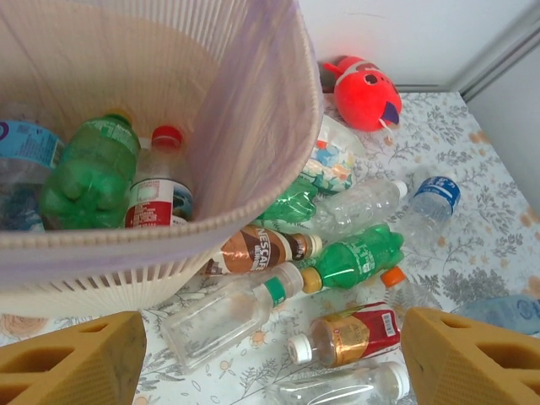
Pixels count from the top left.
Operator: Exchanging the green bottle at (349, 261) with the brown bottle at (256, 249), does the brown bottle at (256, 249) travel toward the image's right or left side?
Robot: right
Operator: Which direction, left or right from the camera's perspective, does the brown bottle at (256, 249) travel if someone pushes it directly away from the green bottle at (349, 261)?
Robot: left
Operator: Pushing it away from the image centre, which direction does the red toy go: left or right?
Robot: right
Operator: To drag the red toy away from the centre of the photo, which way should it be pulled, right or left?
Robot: right
